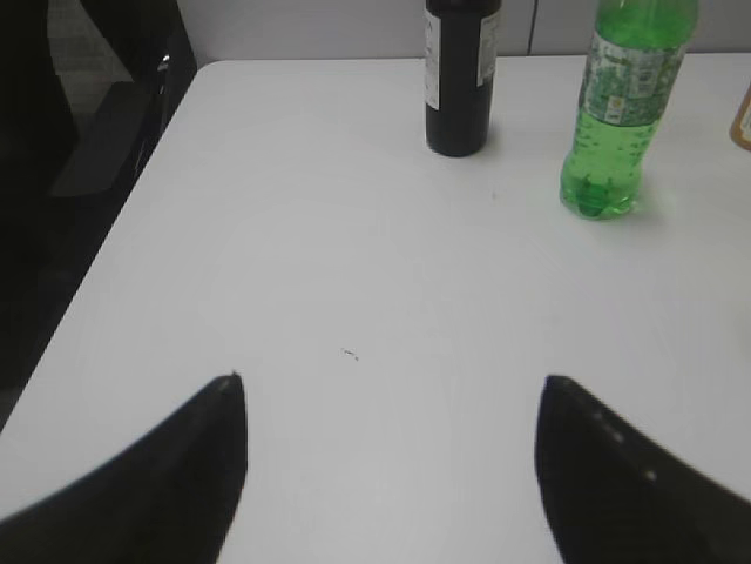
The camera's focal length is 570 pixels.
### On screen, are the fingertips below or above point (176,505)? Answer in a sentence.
The fingertips appear above point (176,505) in the 2D image.

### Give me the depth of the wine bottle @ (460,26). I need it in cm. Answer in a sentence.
It's 43.8 centimeters away.

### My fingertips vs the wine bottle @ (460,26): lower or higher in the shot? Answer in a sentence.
The fingertips are lower in the shot.

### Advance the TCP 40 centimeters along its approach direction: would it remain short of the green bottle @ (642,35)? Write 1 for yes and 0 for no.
0

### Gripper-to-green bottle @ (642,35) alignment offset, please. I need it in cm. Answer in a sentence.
Shift it 15.3 centimeters right and 7.9 centimeters up.

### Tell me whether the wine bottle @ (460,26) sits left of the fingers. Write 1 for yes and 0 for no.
0

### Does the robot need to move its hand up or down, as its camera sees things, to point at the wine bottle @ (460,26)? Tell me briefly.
Up, as the camera sees it.

